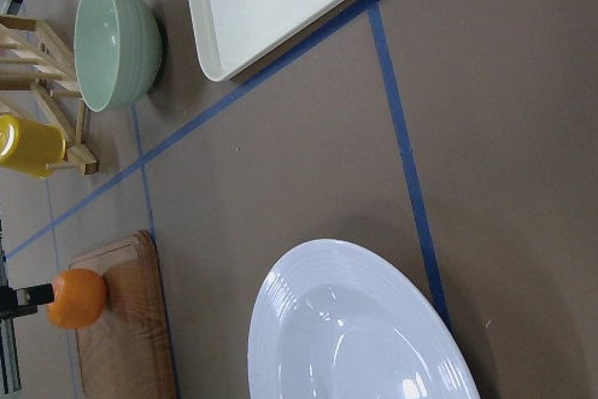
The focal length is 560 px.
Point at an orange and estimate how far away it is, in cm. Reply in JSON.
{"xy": [76, 307], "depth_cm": 67.4}
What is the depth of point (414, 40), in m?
0.336
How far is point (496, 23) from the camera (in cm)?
29.4
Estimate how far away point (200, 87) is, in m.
0.529
